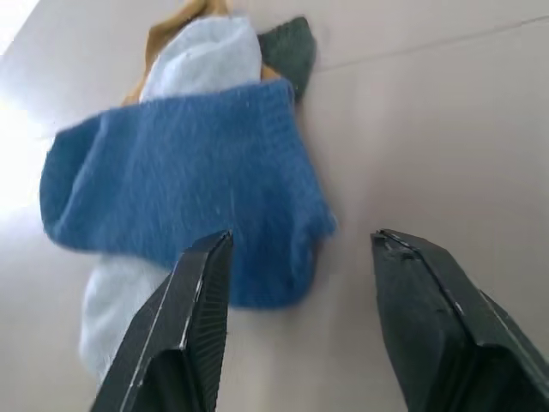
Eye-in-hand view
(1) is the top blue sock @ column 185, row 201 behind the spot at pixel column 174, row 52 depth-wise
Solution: No
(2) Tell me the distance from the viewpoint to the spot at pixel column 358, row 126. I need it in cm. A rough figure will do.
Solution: The depth is 14 cm.
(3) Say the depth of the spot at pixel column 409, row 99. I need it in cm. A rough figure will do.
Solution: 14 cm.
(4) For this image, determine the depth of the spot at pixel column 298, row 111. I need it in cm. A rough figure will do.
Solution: I'd estimate 16 cm.
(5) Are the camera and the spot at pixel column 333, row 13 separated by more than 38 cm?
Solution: No
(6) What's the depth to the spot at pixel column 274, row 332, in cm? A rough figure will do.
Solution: The depth is 12 cm.
